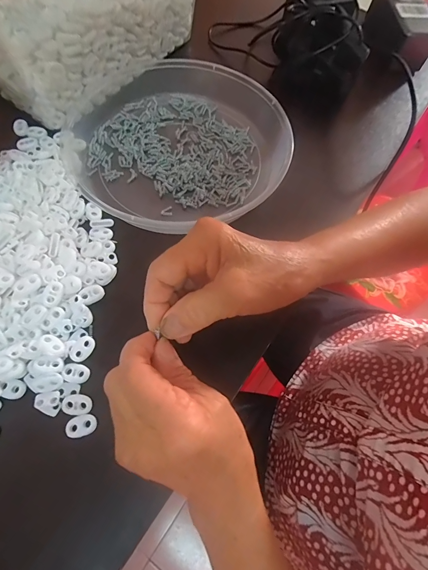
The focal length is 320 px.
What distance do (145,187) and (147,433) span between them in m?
0.258

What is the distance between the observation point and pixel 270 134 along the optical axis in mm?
364

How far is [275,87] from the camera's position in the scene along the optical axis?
408 millimetres

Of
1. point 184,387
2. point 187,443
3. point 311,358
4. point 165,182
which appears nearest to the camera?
point 187,443

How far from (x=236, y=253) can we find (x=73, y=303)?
165mm

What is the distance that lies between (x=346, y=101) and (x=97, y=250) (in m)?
0.359

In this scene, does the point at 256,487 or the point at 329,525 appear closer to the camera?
the point at 256,487

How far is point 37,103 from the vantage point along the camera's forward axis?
332mm

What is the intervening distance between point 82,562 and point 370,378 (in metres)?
0.306

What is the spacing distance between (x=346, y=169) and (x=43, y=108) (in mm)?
347

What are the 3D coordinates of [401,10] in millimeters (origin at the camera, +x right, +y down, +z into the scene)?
(253, -372, 427)

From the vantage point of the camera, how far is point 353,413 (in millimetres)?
288

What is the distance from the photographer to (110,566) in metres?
0.279

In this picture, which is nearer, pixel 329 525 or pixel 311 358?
pixel 329 525

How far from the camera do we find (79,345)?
26.6cm

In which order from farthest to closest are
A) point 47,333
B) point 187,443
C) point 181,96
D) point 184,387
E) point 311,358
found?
1. point 311,358
2. point 181,96
3. point 47,333
4. point 184,387
5. point 187,443

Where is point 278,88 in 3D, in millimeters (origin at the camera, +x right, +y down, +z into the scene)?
(83, -254, 407)

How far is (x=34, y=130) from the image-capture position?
0.362 m

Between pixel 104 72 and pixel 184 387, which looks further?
pixel 104 72

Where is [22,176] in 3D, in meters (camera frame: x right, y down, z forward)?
(-0.194, -0.110, 0.320)

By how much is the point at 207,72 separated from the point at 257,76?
0.112 metres

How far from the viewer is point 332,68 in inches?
15.04

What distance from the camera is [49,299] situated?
0.866 feet
